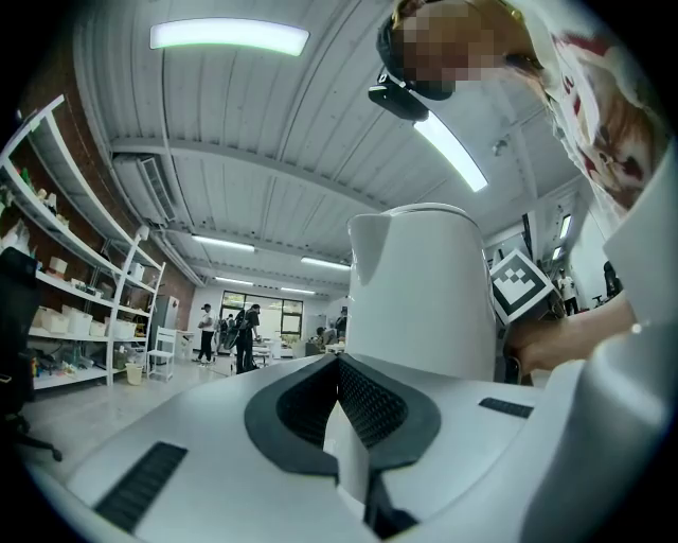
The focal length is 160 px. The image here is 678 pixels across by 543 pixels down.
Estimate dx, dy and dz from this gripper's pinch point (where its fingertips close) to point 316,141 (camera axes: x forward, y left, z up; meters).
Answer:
(1.371, 0.243, 1.515)

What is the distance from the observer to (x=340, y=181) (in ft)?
6.560

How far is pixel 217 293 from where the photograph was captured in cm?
449.8

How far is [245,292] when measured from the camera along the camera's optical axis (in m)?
4.732

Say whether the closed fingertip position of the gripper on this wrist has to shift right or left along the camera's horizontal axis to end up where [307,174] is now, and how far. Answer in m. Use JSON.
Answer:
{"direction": "left", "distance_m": 0.376}

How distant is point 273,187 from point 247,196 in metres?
0.508

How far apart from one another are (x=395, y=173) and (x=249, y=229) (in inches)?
109.22

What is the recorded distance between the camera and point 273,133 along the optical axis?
134.7cm

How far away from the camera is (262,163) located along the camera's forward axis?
4.993 ft

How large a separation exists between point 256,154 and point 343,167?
3.534 feet

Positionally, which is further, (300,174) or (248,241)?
(248,241)

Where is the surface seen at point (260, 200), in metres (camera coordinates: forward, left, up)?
(2.277, 1.225, 1.145)

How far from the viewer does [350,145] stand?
1531 mm

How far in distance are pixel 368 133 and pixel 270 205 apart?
1.777 meters

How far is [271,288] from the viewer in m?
4.962

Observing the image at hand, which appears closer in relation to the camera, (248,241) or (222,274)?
(248,241)

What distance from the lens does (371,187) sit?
6.781 feet

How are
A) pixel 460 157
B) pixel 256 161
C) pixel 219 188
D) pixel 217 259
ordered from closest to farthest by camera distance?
pixel 460 157 < pixel 256 161 < pixel 219 188 < pixel 217 259

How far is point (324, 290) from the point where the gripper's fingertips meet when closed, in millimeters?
4976

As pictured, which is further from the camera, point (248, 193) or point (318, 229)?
point (318, 229)

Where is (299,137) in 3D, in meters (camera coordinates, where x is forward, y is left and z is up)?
(1.421, 0.416, 1.486)

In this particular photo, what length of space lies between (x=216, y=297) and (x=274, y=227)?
11.577 feet

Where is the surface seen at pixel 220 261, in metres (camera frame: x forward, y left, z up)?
(4.176, 3.478, 0.349)

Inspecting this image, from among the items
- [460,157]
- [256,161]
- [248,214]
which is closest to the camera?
[460,157]

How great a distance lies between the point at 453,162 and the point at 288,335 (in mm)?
5275

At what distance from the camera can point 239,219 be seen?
262.4 centimetres

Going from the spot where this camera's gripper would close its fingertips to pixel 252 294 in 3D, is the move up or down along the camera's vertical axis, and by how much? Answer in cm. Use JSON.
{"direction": "down", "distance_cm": 62.7}
